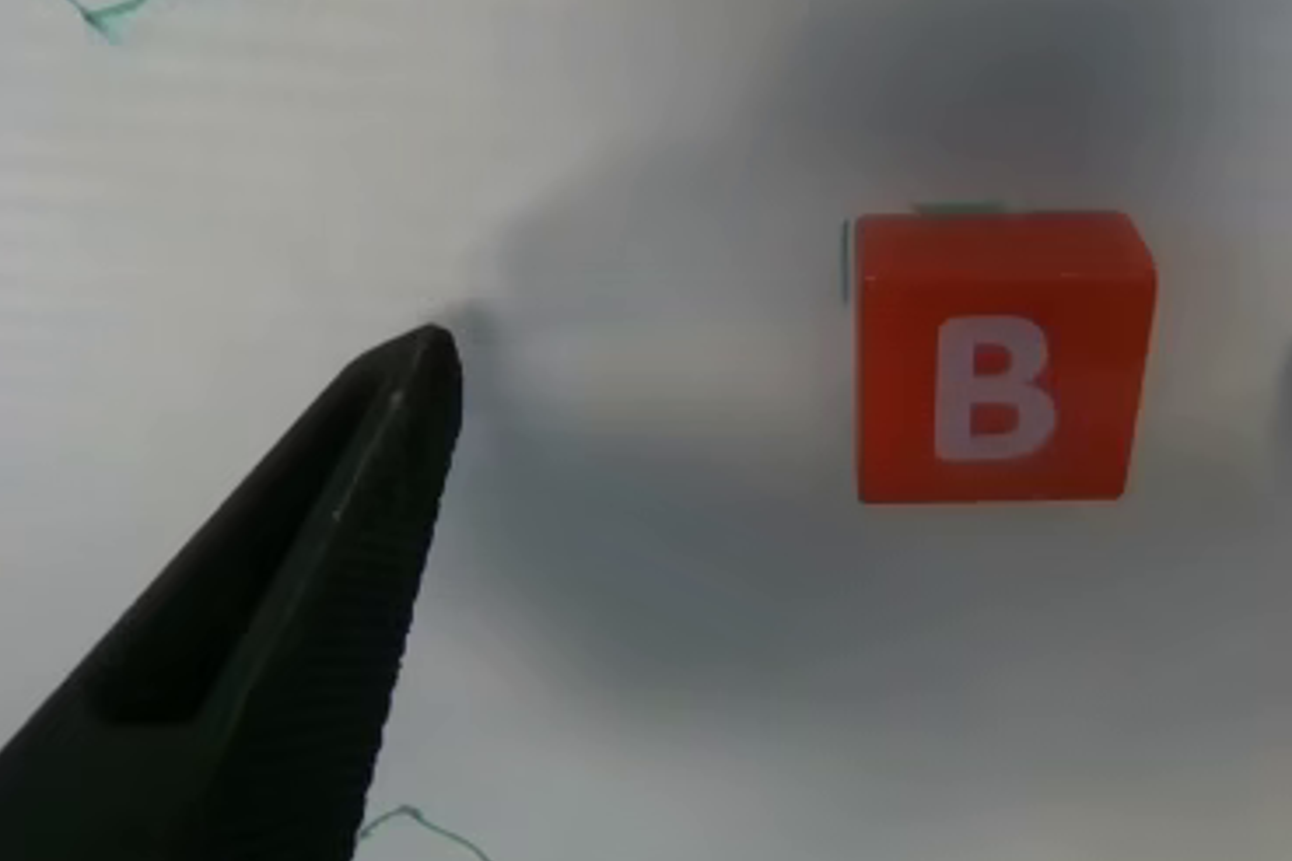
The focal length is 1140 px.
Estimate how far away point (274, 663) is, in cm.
8.5
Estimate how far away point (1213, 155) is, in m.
0.120
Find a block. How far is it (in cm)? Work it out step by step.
Position in the image: (1006, 299)
Edges: (861, 360), (1148, 354)
Span in pixels = √((1148 - 861)² + (360 - 354)²) = 287 px
Physical span ≈ 2.9 cm
Distance from the camera = focal length × physical span / span in pixels = 1140 × 2.9 / 287 = 11.5 cm
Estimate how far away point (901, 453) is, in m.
0.122
